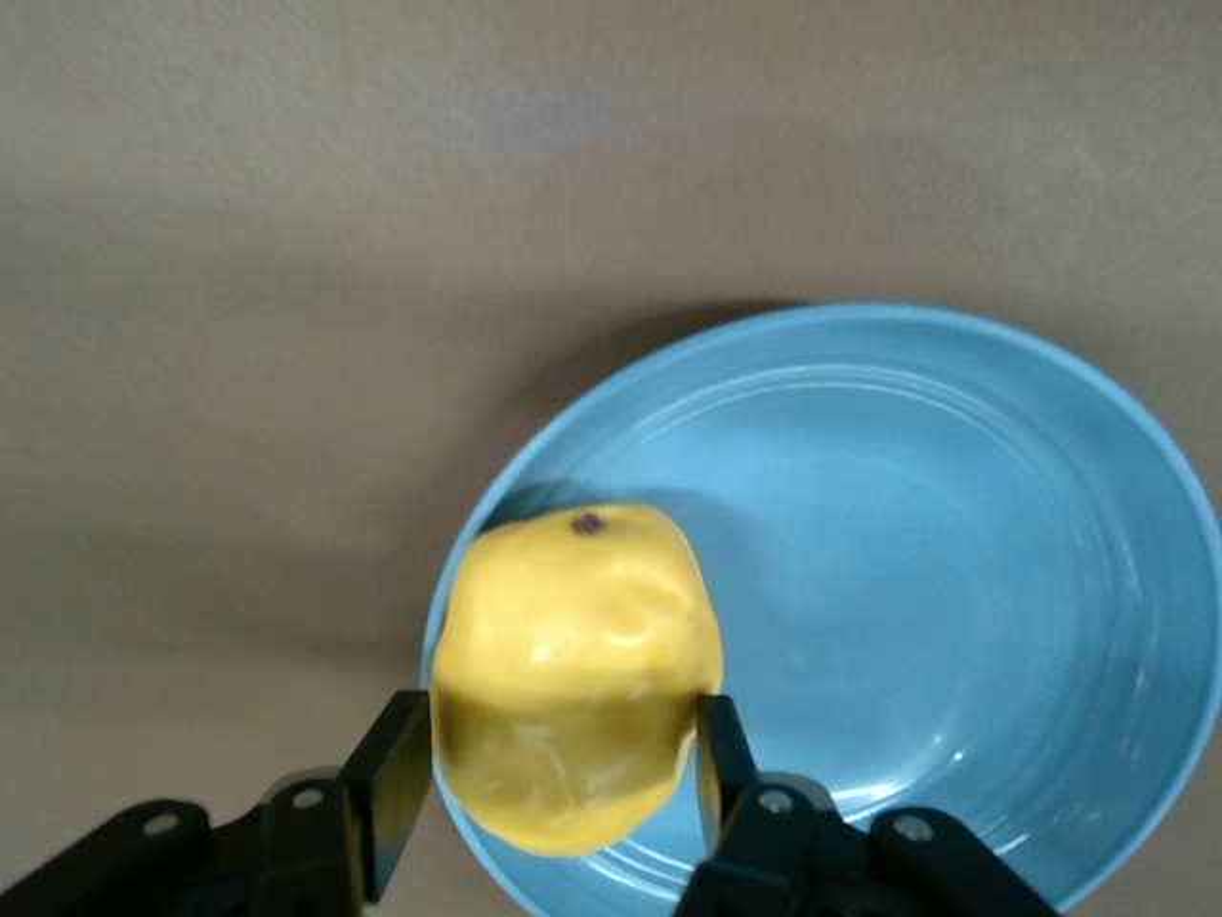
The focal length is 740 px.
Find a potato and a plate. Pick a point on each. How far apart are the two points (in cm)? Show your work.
Potato: at (573, 679), depth: about 13.8 cm
Plate: at (917, 574), depth: about 19.0 cm
Gap in the image plane: about 8.7 cm
Depth gap = 19.0 - 13.8 = 5.2 cm
Straight-line distance = sqrt(gap in the image plane^2 + depth gap^2) = sqrt(8.7^2 + 5.2^2) = 10.1 cm
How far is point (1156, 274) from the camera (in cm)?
16.9
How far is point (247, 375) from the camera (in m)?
0.175
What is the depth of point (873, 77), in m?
0.157
